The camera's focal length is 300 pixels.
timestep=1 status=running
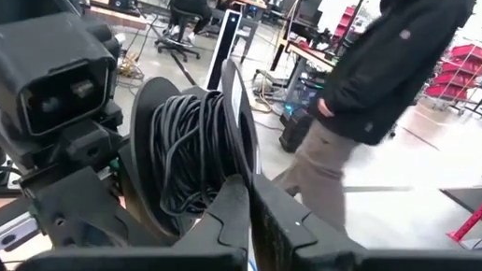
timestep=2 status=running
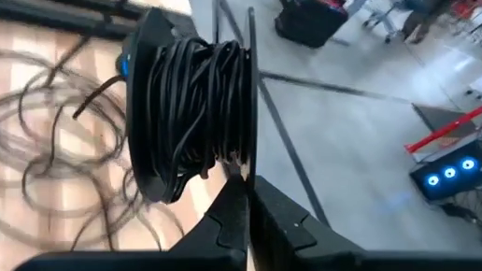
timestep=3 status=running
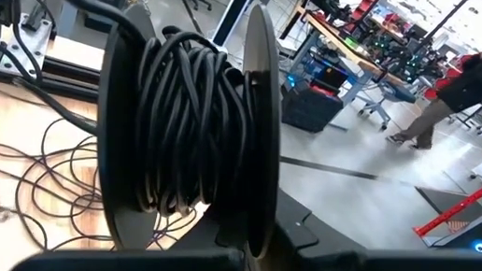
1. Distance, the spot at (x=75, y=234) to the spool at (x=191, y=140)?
1 ft
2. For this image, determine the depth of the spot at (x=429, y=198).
11 ft
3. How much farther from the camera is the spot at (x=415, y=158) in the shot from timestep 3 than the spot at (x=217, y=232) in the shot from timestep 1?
13 ft
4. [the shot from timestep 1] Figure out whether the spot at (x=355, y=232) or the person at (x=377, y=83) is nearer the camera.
The person at (x=377, y=83)
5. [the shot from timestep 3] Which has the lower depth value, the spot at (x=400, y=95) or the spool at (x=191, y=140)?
The spool at (x=191, y=140)
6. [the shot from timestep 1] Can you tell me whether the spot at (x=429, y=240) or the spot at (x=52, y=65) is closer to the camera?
The spot at (x=52, y=65)
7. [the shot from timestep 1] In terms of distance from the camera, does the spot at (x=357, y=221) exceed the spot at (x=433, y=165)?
Nope
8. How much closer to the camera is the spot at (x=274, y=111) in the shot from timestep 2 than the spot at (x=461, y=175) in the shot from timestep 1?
6 ft
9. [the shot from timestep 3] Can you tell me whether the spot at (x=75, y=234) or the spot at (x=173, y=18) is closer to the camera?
The spot at (x=75, y=234)
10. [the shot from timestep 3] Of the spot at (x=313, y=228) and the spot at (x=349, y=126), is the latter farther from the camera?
Yep
